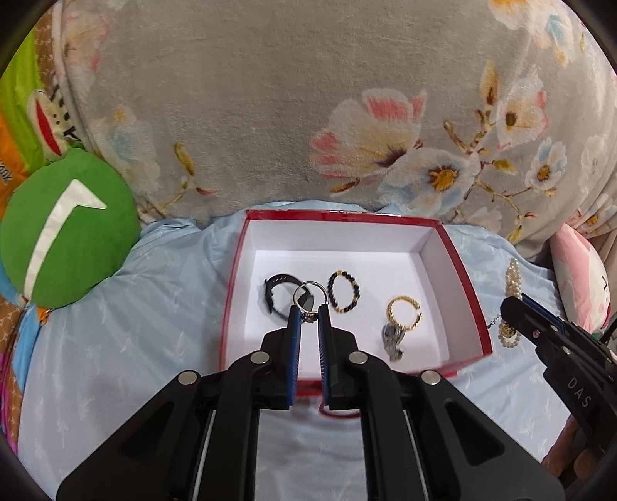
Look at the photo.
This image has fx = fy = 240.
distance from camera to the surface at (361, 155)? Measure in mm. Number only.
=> 366
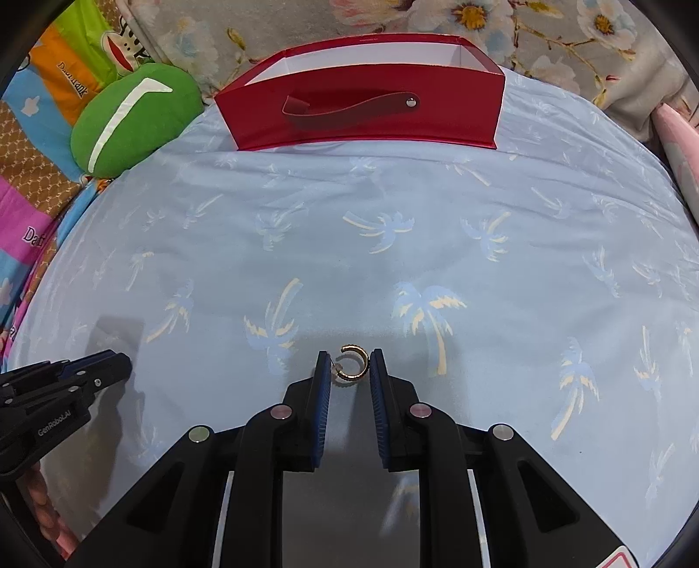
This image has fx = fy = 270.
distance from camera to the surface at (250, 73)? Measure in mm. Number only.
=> 281
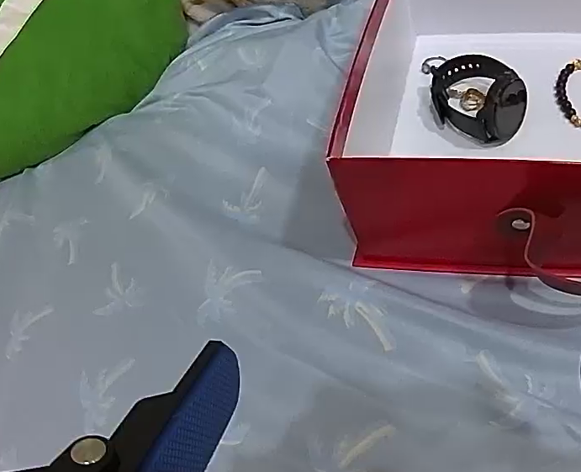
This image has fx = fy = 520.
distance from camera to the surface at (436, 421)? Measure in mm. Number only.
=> 238
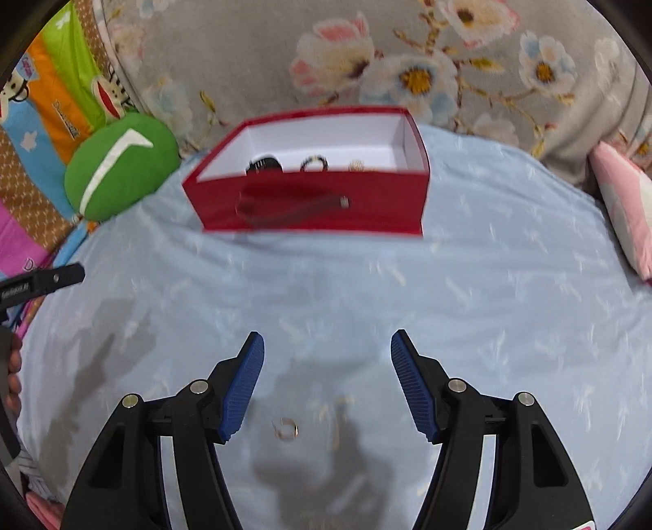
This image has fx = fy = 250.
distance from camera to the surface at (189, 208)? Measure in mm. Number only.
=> 416
